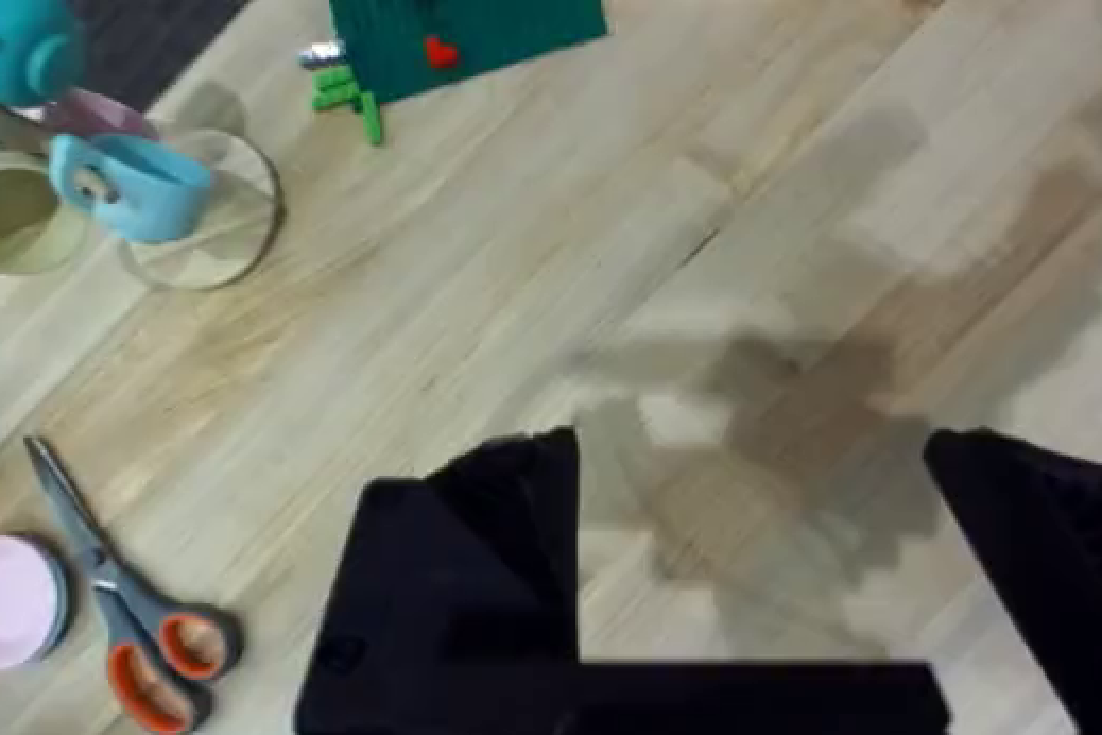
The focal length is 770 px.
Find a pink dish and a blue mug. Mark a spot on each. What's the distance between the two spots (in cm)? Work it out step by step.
Pink dish: at (1, 593), depth ≈ 47.3 cm
Blue mug: at (151, 209), depth ≈ 37.0 cm
Difference across the image ≈ 25.8 cm
Depth difference = 47.3 - 37.0 = 10.3 cm
Total distance = √(difference across the image² + depth difference²) = √(25.8² + 10.3²) = 27.8 cm
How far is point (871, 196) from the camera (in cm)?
42.4
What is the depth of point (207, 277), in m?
0.472
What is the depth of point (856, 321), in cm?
42.2
